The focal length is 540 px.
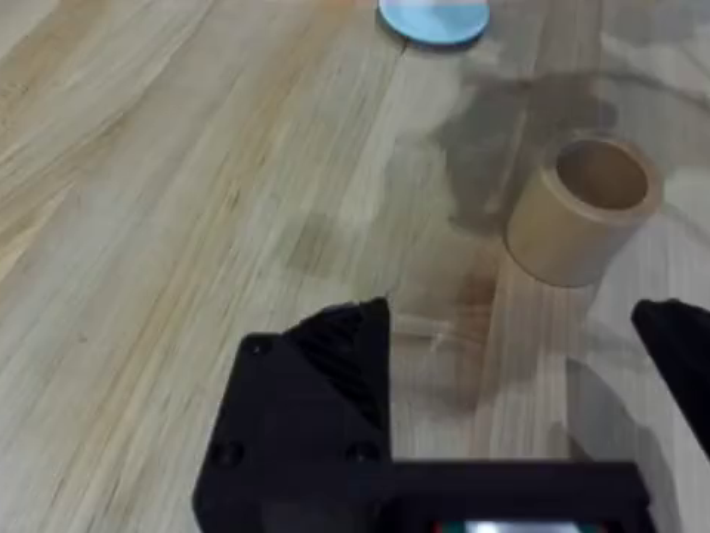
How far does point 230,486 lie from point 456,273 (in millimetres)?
193

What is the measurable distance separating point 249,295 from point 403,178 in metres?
0.112

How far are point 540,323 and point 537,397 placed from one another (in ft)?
0.128

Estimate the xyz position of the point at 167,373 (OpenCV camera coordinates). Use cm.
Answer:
(-8.3, 4.8, 24.5)

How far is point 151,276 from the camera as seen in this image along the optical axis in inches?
10.65

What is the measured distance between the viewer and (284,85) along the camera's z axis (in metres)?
0.347

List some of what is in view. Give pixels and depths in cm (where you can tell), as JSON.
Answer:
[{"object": "light-blue plate", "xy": [434, 19]}, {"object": "container", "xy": [583, 208], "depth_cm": 23.5}]

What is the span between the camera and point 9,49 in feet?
1.149

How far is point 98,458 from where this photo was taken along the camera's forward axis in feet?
0.739

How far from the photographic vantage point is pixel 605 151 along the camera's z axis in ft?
0.852

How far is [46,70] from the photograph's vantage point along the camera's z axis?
0.342m

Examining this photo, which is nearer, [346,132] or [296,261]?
[296,261]

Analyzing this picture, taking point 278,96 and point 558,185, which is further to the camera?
point 278,96

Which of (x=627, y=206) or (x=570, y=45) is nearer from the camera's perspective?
(x=627, y=206)

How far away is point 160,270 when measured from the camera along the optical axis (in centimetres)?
27.3

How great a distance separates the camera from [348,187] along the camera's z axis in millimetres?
306

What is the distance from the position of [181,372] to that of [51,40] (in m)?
0.248

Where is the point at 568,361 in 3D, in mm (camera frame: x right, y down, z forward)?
(104, 46, 255)
